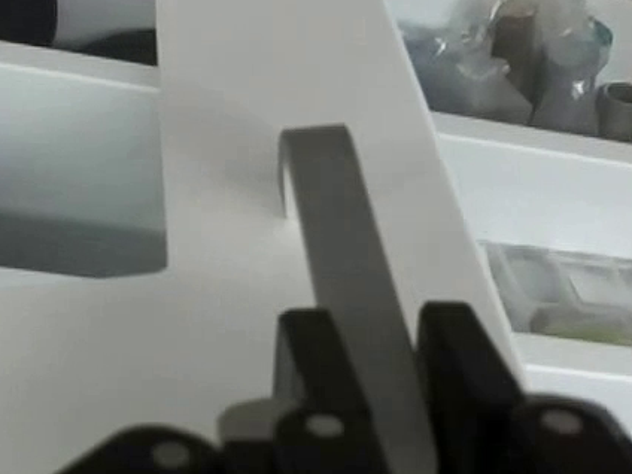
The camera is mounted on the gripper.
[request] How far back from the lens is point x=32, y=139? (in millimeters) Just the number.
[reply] 693
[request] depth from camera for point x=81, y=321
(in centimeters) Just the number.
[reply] 21.1
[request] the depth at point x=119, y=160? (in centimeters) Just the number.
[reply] 71.3
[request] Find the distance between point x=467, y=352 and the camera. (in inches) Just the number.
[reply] 6.1
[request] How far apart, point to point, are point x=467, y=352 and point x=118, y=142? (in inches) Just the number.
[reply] 22.7
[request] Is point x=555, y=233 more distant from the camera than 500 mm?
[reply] yes
